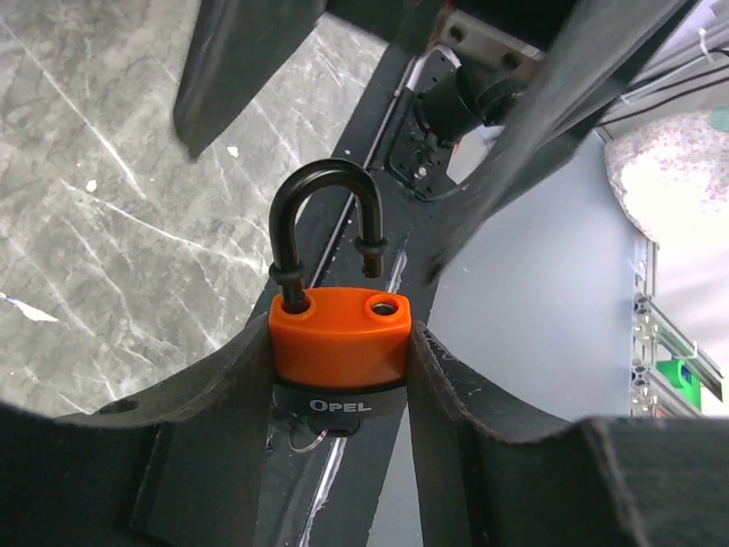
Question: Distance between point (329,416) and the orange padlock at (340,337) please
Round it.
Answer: 0.03 m

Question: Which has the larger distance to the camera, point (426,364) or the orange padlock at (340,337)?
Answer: the orange padlock at (340,337)

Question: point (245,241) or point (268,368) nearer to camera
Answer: point (268,368)

